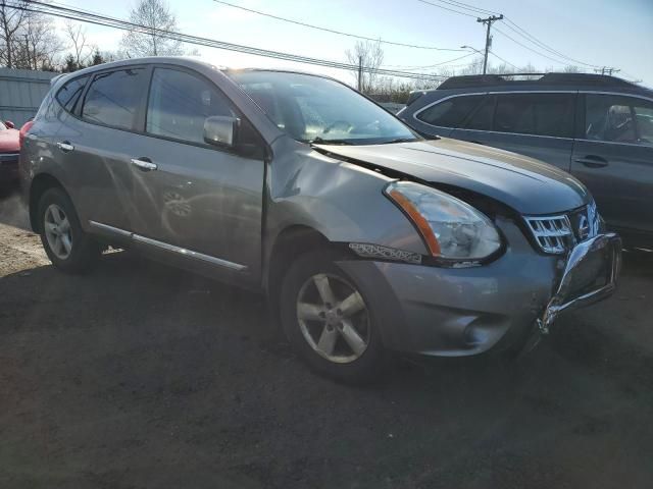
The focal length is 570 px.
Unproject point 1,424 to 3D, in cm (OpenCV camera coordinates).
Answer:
(-153, 85, 267)

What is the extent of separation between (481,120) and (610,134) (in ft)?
4.22

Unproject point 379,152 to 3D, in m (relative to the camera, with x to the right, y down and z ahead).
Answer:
(0.30, -0.53, 3.24)

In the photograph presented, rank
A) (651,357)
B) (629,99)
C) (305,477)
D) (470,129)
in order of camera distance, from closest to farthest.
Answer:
(305,477) < (651,357) < (629,99) < (470,129)

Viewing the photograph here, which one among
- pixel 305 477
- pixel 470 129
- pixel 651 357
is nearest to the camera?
pixel 305 477

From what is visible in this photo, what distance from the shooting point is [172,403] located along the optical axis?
286cm

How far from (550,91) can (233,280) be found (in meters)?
3.79

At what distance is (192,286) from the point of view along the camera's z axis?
468 centimetres

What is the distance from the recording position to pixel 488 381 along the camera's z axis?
312 cm

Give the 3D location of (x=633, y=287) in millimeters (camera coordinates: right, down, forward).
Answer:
(2598, 367, 4793)

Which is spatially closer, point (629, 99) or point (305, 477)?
point (305, 477)

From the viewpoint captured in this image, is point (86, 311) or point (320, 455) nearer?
point (320, 455)

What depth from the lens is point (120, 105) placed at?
14.0 feet

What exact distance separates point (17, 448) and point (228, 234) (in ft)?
5.08

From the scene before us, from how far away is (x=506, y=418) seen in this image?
276 cm

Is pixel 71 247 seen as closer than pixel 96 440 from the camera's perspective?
No

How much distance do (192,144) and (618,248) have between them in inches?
104

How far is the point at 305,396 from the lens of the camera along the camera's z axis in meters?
2.94

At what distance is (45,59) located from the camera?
143ft

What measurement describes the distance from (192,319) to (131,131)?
143cm

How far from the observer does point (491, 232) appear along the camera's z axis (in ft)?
8.61

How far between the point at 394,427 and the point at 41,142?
393cm

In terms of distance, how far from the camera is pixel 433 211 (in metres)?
2.65
